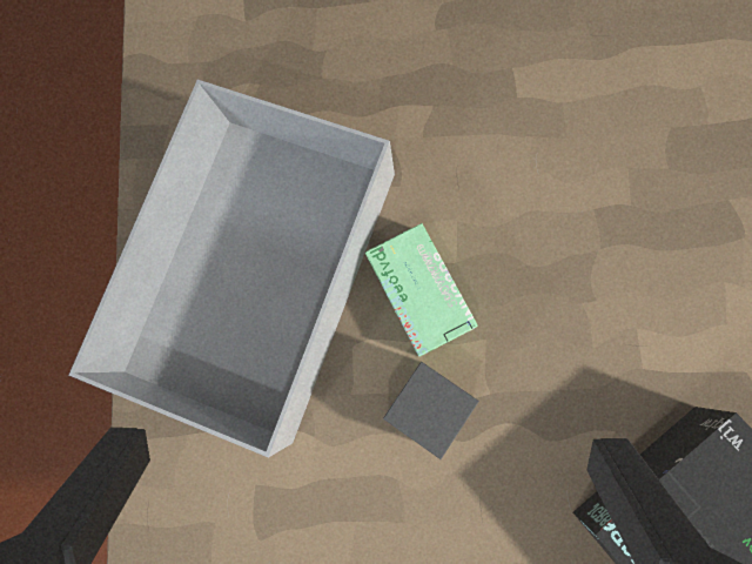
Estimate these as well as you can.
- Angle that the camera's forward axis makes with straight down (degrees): 10
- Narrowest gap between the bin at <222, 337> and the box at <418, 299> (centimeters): 0.5
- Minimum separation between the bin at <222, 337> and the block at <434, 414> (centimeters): 6.3
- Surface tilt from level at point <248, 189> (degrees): 0
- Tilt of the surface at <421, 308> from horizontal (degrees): 0
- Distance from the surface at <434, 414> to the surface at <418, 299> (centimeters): 8.8
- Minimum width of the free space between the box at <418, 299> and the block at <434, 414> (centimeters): 0.4
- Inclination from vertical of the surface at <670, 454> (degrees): 0
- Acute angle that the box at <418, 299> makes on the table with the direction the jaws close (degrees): 62
